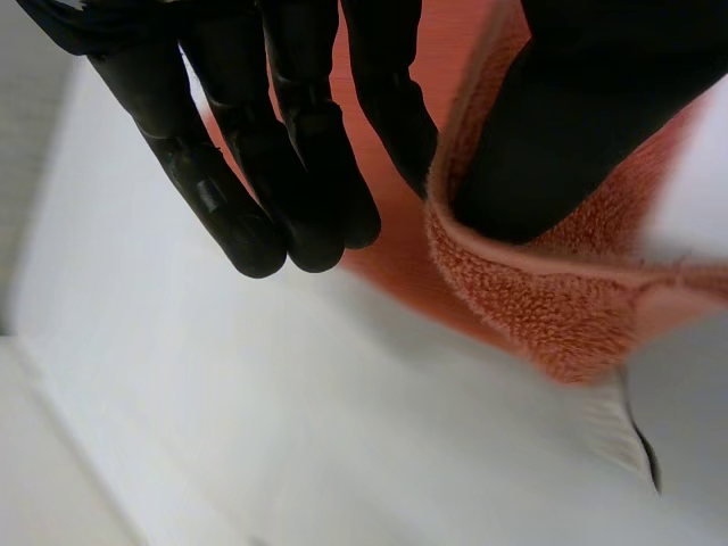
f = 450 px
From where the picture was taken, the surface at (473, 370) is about 17.8 cm away.
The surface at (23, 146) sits 51.6 cm from the camera.
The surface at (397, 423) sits 18.9 cm from the camera.
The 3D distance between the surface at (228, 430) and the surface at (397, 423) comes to 12.3 cm.
